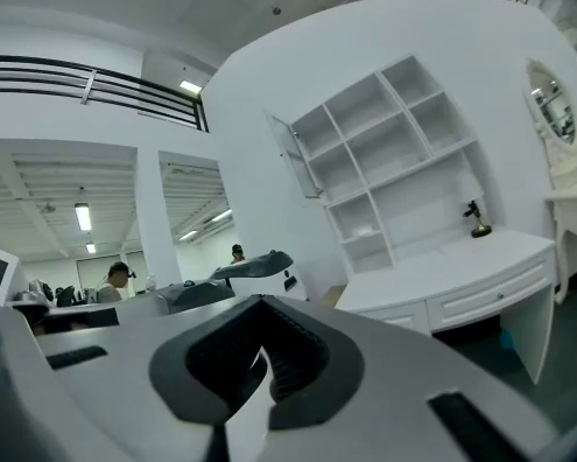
Prompt: For this image, determine the depth of the spot at pixel <141, 142>. No need to be exact.
Response: approximately 4 feet

Prompt: How far away does the spot at pixel <374, 103> sit from the point where this was shot? No need to be exact.
Response: approximately 4 feet

Prompt: What distance is the spot at pixel <170, 162> from the camera at? No need to be exact.
Response: approximately 6 feet

Prompt: Compute the depth of the spot at pixel <364, 154> in camera coordinates. No need to be exact.
Response: approximately 4 feet

Prompt: Tell me if the spot at pixel <378, 204> is nearer to the camera than 2 feet. True or false?
Response: false

Prompt: If I'm looking through this camera, how far away is the spot at pixel <140, 208>? No need to be exact.
Response: approximately 4 feet

Prompt: the depth at the spot at pixel <215, 284>? No need to be exact.
Response: approximately 2 feet

